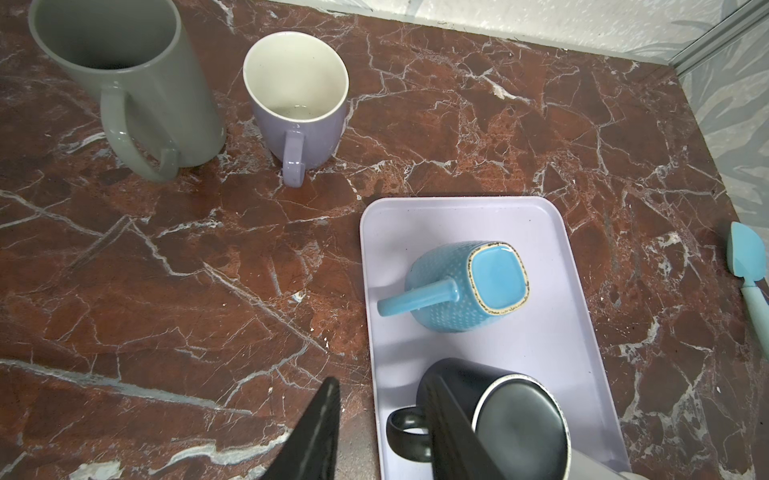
Prompt: If the mug at (118, 44) were pulled directly toward the handle at (294, 137), would it move to the left or right in the image?
Response: right

Prompt: If the gripper visits the handle at (294, 137) and then comes home, is the homeward part of the trip rightward as seen from the wrist camera?
Response: yes

